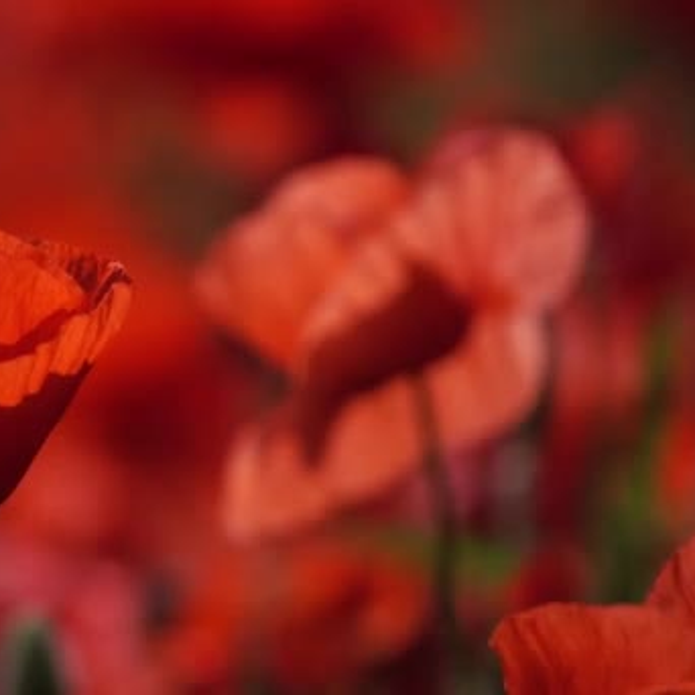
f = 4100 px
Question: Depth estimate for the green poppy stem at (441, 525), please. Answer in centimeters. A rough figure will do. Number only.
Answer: 63

